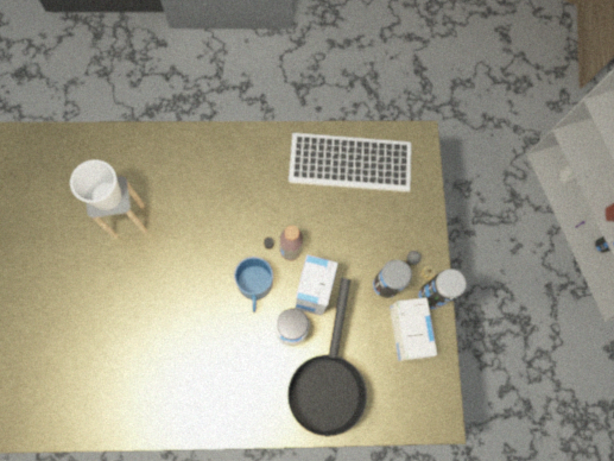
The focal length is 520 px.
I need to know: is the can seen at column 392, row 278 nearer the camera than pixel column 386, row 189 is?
yes
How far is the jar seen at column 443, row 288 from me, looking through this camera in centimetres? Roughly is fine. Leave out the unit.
109
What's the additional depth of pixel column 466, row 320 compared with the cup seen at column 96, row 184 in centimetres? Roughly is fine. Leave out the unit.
87
